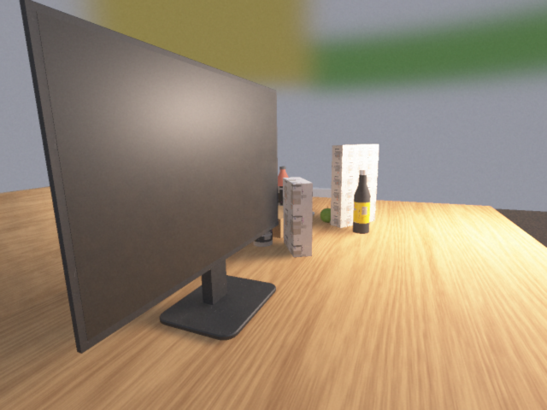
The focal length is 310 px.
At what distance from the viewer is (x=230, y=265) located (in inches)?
33.81

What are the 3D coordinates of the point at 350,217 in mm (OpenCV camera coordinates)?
(307, 49, 1223)

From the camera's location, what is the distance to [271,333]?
21.66 inches

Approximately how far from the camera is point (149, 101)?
16.95 inches

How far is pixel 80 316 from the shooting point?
358 mm

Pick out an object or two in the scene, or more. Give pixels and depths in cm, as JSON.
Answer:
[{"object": "monitor", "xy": [150, 176], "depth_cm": 44.1}, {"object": "box", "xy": [297, 215], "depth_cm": 88.3}, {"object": "bottle", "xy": [361, 205], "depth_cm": 110.3}]

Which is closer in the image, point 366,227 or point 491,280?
point 491,280

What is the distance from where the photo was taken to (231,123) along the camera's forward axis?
63.0 centimetres

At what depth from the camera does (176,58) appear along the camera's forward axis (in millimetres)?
474

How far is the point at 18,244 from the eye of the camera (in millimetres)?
817

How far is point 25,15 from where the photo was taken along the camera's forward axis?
290mm

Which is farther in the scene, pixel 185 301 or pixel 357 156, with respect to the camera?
pixel 357 156

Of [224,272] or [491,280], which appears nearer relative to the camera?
[224,272]

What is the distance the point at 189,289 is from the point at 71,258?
0.405m

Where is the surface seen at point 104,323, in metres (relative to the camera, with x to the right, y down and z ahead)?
(-0.212, 0.149, 0.387)

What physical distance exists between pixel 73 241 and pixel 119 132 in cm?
14.2

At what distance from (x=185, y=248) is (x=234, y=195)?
0.179 m

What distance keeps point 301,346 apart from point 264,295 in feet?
0.564
